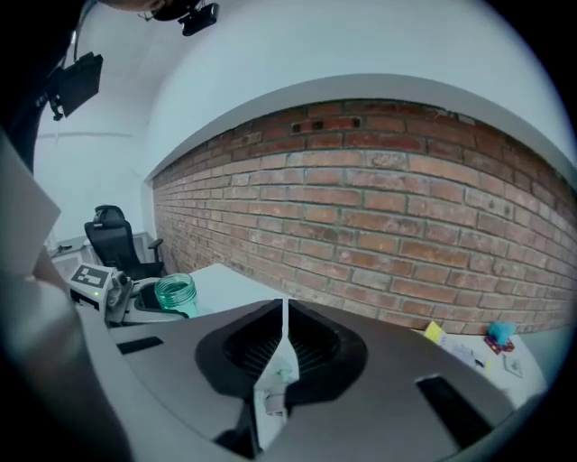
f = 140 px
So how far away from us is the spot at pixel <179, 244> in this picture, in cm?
107.4
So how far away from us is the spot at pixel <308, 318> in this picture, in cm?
7.6
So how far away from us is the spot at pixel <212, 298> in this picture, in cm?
46.6
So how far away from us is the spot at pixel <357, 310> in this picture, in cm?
39.6
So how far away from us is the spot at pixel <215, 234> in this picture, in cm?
71.7
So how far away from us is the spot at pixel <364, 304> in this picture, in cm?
38.2
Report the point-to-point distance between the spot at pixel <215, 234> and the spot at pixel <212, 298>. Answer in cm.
37.0
